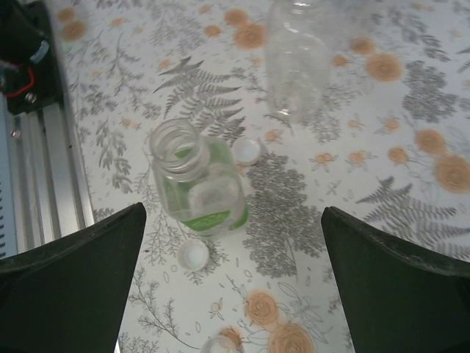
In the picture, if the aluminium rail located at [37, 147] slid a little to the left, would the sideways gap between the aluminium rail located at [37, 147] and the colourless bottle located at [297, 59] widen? yes
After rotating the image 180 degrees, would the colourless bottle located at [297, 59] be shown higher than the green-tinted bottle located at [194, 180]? no
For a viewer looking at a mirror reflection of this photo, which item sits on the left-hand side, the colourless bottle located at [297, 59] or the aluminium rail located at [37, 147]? the colourless bottle
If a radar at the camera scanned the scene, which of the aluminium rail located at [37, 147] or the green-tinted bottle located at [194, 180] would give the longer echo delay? the aluminium rail
